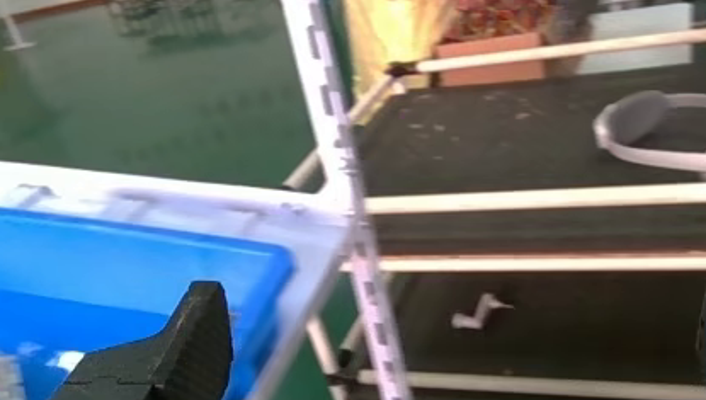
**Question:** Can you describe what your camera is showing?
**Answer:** A blurry view of a white metal rack holding a blue bin, beside dark shelves with pale rails where a white and grey headset lies, above a green floor.

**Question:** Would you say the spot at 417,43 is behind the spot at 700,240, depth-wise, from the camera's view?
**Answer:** Yes

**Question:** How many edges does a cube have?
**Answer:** A cube has twelve edges.

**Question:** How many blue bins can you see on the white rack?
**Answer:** One blue bin

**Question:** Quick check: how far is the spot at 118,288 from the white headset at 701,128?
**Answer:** 100.1 centimetres

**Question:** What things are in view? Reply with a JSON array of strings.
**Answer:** ["blue bin", "white metal rack", "dark shelves with pale rails", "white and grey headset", "small white scrap", "green floor", "black gripper finger"]

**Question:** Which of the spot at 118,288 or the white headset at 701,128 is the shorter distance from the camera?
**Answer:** The spot at 118,288

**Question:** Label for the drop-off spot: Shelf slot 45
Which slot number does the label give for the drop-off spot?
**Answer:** Slot 45

